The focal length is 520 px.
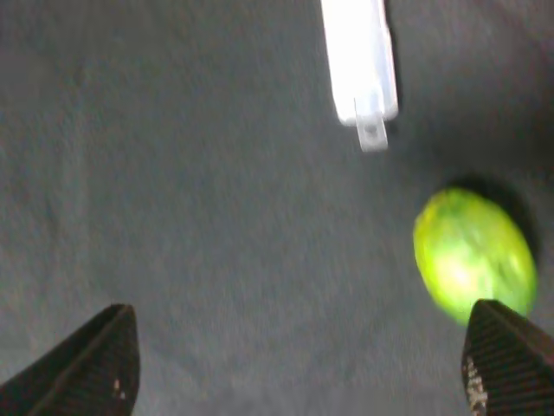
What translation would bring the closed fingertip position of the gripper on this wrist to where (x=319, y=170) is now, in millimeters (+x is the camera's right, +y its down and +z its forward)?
(21, -56, 212)

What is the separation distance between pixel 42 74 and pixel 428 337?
0.299m

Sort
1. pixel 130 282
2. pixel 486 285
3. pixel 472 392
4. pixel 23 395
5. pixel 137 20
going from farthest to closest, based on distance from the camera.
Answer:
pixel 130 282, pixel 137 20, pixel 486 285, pixel 472 392, pixel 23 395

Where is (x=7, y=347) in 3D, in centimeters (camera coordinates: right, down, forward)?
(-18.7, 9.2, 36.1)

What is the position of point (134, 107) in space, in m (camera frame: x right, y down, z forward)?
(-0.092, -0.065, 0.332)

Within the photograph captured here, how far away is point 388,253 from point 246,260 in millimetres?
93

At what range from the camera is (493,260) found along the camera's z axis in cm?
27.6

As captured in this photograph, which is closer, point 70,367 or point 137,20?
point 70,367

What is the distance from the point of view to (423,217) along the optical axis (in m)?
0.305

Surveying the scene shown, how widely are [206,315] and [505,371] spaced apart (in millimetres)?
271

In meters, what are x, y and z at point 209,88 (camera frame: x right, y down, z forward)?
(-0.045, -0.077, 0.329)

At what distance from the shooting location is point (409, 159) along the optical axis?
332mm

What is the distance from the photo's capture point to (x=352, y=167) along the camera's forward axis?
33.4 cm

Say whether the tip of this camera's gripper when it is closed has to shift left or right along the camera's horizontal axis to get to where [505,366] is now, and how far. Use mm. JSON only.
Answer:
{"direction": "right", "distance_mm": 40}

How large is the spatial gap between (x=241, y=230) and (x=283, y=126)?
2.85 inches

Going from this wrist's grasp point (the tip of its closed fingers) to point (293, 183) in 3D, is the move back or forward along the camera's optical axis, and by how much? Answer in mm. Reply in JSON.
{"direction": "forward", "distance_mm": 213}

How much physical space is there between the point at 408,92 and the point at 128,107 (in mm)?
174

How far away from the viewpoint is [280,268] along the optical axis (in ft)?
1.139

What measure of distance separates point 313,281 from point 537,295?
0.478 ft

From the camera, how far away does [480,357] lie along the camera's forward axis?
11.4 centimetres

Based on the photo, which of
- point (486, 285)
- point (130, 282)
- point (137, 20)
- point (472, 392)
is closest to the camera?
point (472, 392)

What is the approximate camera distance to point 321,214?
0.340m

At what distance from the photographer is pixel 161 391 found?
0.364 meters

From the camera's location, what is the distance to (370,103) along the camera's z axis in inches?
12.76

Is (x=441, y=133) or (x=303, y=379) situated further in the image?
(x=303, y=379)

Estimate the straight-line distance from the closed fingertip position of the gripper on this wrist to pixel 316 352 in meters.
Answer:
0.243

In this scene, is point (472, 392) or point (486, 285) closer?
point (472, 392)
